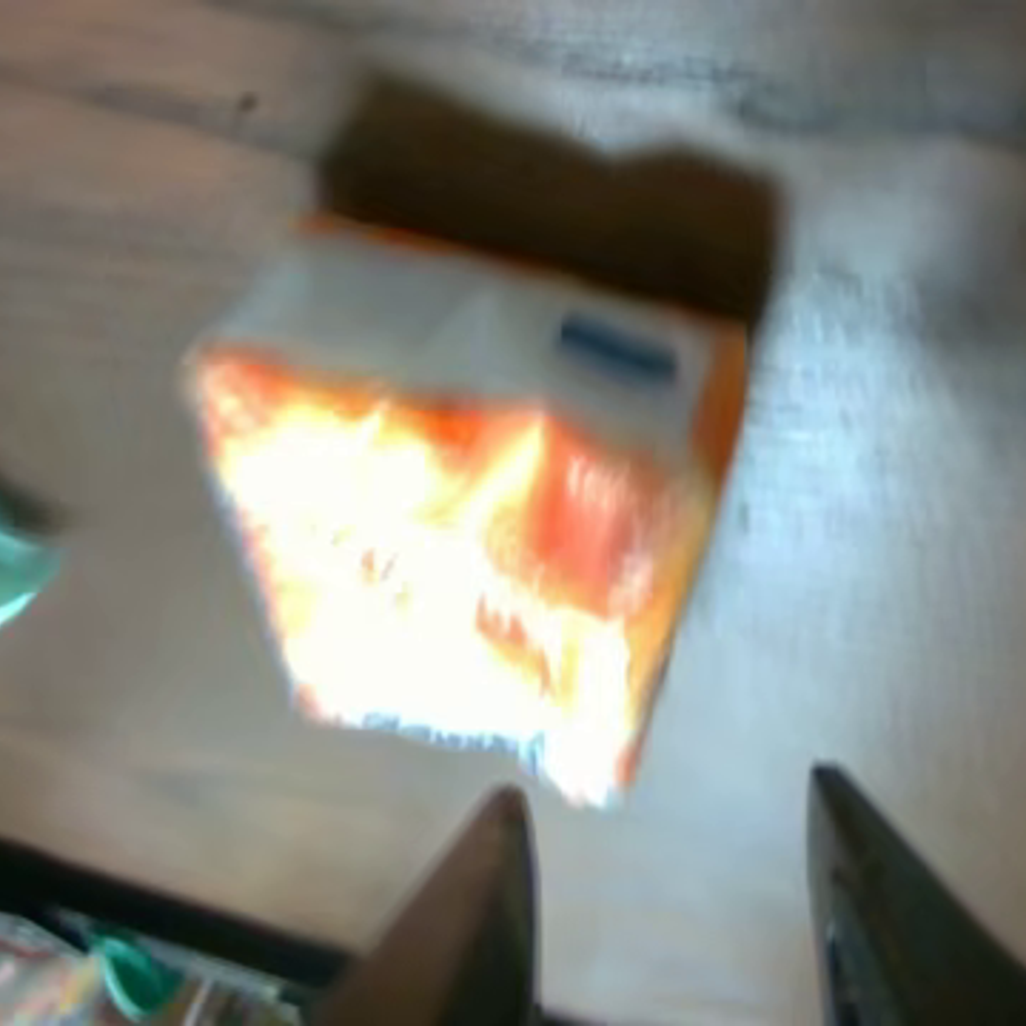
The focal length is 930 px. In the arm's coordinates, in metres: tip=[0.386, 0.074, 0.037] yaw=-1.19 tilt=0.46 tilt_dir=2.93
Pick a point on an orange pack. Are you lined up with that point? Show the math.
Orange pack: at (468, 542)
Spot straight below the gripper: (739, 519)
Gap right in the picture: about -0.024 m
Gap up in the picture: about 0.021 m (measured parallel to the ground, though from here the point appears below the landing spot)
Picture right, in the arm's axes = (cos(yaw), sin(yaw)) = (cos(-1.19), sin(-1.19)) = (0.372, -0.928)
Picture up, in the arm's axes = (-sin(yaw), cos(yaw)) = (0.928, 0.372)
Move = gap right * picture right + gap up * picture up = -0.024 * (0.372, -0.928) + 0.021 * (0.928, 0.372) = (0.011, 0.030) m
New position = tip + move = (0.386, 0.074) + (0.011, 0.030) = (0.397, 0.104) m
Length of the move = sqrt(0.011^2 + 0.030^2) = 0.032 m
Lined up (within 0.02 m)? 0.032 >= 0.02, so no
